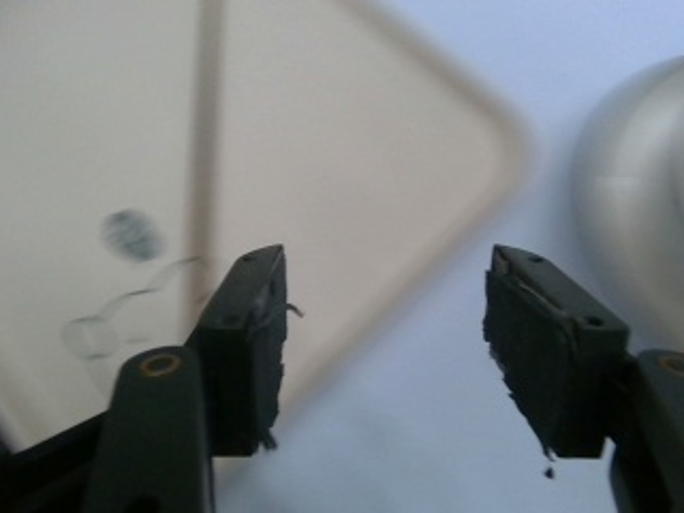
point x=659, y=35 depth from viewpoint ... 10.7 in
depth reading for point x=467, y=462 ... 7.8 in
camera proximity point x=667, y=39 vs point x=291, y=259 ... point x=291, y=259
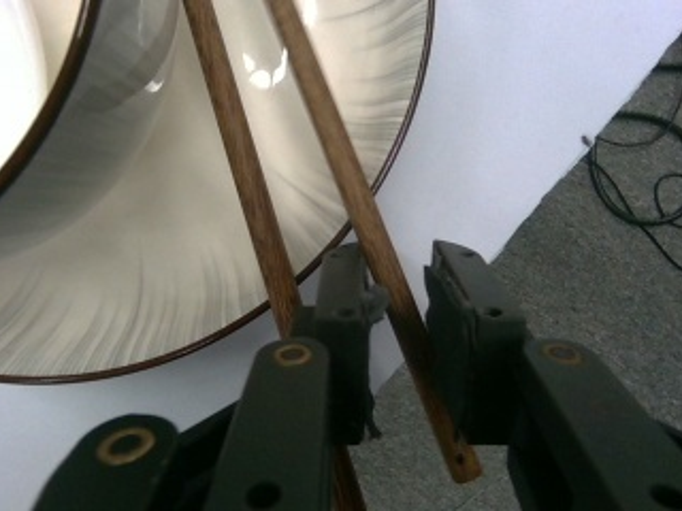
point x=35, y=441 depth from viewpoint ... 5.8 in
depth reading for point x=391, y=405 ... 31.4 in
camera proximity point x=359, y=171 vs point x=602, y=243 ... point x=359, y=171
